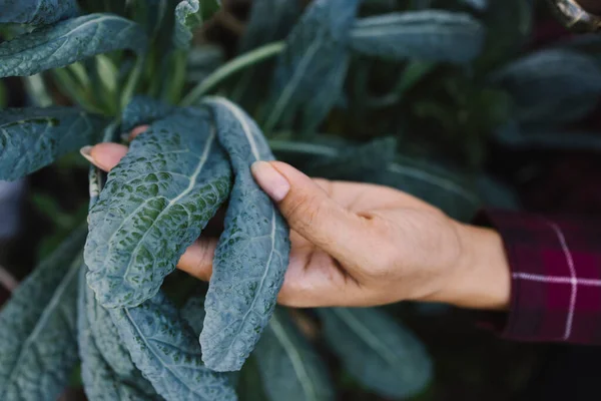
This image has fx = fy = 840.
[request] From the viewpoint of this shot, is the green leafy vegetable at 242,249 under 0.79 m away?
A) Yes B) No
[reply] A) Yes
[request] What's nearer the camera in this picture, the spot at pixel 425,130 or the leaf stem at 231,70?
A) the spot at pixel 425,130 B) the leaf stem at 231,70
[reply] B) the leaf stem at 231,70
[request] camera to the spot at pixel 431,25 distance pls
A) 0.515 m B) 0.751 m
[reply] A) 0.515 m
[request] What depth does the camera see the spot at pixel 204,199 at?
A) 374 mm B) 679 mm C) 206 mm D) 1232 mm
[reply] A) 374 mm
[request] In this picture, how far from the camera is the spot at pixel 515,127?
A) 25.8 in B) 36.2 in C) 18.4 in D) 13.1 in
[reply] A) 25.8 in
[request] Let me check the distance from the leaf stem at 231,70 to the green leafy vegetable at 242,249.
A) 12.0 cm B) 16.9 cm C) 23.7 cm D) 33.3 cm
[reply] B) 16.9 cm
